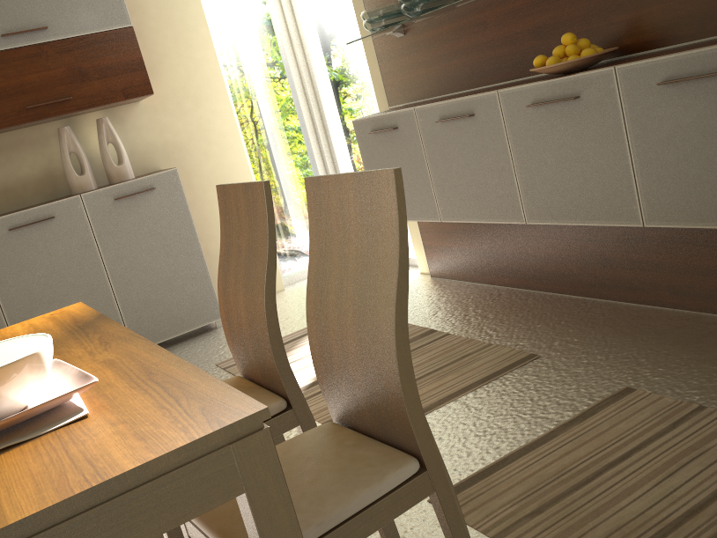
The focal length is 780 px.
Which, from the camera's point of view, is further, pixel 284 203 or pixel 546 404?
pixel 284 203

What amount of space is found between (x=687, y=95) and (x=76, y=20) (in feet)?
10.9

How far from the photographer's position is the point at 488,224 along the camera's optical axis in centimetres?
407

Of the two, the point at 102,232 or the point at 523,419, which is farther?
the point at 102,232

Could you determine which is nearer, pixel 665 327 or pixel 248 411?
pixel 248 411

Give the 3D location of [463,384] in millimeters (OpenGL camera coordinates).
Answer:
(406, -444, -3006)

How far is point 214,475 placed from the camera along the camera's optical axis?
105 centimetres

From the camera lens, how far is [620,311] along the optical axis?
3.34m

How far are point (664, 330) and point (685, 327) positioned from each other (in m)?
0.08

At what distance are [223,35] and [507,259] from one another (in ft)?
8.38

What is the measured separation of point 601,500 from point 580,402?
0.61 metres

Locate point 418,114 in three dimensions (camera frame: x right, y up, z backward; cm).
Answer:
(28, 73, -367)

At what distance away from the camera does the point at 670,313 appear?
3157 millimetres

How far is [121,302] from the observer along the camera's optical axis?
456 centimetres

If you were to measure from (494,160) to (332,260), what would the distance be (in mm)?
1822

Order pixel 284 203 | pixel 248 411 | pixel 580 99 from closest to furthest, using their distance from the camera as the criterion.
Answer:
pixel 248 411
pixel 580 99
pixel 284 203

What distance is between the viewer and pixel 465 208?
360cm

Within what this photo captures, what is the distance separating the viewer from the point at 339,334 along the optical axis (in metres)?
1.64

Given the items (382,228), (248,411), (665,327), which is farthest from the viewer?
(665,327)

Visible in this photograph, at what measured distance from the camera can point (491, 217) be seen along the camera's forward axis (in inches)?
136

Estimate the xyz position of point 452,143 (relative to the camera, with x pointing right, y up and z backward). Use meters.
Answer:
(0.42, 0.57, -3.52)

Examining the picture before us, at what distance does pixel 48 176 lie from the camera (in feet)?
15.2

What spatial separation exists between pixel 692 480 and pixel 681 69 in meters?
1.24
